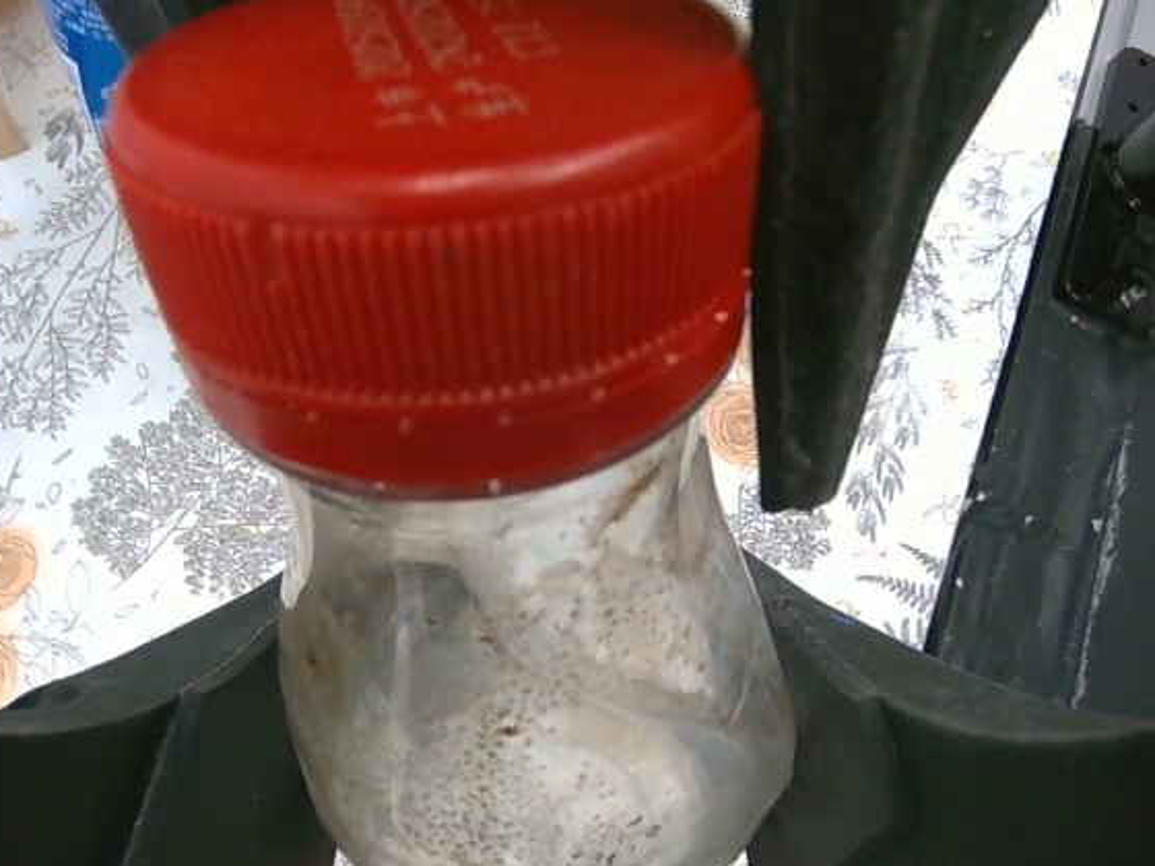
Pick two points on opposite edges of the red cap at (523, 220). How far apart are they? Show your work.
Actual size: about 3.6 cm
Endpoints: (145, 264), (754, 194)
Size in pixels = sqrt((754 - 145)^2 + (264 - 194)^2) = 613 px
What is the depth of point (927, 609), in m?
0.351
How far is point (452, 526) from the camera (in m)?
0.064
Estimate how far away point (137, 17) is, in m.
0.061
